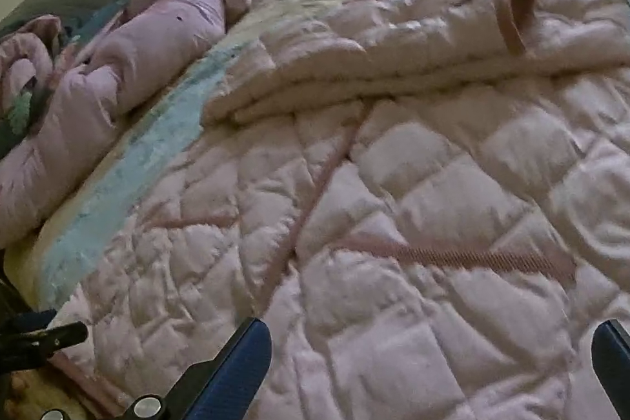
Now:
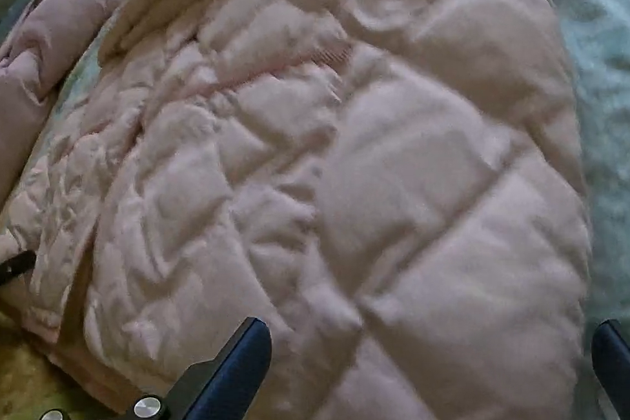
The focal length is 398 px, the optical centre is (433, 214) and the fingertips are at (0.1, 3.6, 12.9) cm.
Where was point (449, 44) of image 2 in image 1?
out of view
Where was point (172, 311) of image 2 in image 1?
out of view
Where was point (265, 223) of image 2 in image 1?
out of view
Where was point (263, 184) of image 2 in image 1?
[507, 399]
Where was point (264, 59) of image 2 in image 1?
[470, 238]
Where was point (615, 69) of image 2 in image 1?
out of view
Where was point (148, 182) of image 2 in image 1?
[335, 344]
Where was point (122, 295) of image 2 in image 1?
out of view
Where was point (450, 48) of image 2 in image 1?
out of view
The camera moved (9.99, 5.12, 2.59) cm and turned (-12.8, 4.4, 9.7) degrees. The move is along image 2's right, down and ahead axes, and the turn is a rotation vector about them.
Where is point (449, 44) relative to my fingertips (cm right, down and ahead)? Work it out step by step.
Match in image 1: out of view, so can't triangulate
Estimated depth ≈ 14.9 cm
Right of the camera ≈ 0.6 cm
Down from the camera ≈ -6.8 cm
Offset = (right, down, depth) - fingertips = (0.6, -6.8, 14.9) - (0.1, 3.6, 12.9) = (0.5, -10.4, 2.0) cm
Would the fingertips close on that exact spot? no
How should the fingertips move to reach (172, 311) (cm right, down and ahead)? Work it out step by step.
Match in image 1: out of view, so can't triangulate
Estimated depth ≈ 13.8 cm
Right of the camera ≈ -11.1 cm
Down from the camera ≈ 4.1 cm
Offset = (right, down, depth) - fingertips = (-11.1, 4.1, 13.8) - (0.1, 3.6, 12.9) = (-11.2, 0.5, 0.9) cm
Would the fingertips close on that exact spot? no
